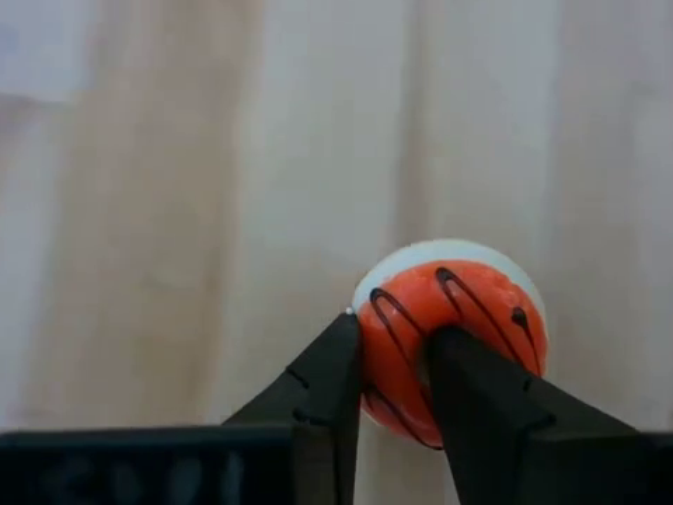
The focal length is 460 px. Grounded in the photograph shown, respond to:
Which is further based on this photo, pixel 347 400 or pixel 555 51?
pixel 555 51

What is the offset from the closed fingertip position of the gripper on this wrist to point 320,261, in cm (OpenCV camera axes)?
(-2.0, -1.8, 1.4)

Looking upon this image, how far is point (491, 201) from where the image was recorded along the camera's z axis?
13.0cm

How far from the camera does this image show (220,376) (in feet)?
0.383

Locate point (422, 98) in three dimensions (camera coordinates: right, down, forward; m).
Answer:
(0.025, -0.045, 0.131)

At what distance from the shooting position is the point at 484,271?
9.5cm

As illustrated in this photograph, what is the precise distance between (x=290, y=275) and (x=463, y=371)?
0.191ft

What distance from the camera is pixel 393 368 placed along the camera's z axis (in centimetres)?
9.4

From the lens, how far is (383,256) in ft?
0.409

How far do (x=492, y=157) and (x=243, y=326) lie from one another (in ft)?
0.280

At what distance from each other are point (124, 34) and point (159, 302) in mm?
72

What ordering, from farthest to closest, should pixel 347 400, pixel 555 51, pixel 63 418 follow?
pixel 555 51 → pixel 63 418 → pixel 347 400

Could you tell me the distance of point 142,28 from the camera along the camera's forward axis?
0.408 feet

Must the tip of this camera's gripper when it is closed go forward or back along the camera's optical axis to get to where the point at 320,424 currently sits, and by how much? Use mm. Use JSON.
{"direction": "back", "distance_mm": 50}

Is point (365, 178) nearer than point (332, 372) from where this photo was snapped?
No

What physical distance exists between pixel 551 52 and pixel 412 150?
0.057 metres

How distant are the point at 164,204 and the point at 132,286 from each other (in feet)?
0.074

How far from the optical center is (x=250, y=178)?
12.3cm

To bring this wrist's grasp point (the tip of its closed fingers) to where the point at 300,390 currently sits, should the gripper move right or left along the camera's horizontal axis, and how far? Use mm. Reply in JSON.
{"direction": "left", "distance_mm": 21}

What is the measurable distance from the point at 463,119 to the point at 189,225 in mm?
83

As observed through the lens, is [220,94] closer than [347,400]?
No

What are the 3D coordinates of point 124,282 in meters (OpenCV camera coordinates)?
(-0.053, 0.008, 0.117)

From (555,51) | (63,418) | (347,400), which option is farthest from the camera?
(555,51)

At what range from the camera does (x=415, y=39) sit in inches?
5.23

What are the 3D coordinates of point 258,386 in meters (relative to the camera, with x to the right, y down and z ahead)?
(-0.020, 0.034, 0.117)

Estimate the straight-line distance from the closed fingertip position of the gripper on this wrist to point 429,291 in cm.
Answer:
1.9

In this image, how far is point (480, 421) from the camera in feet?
0.224
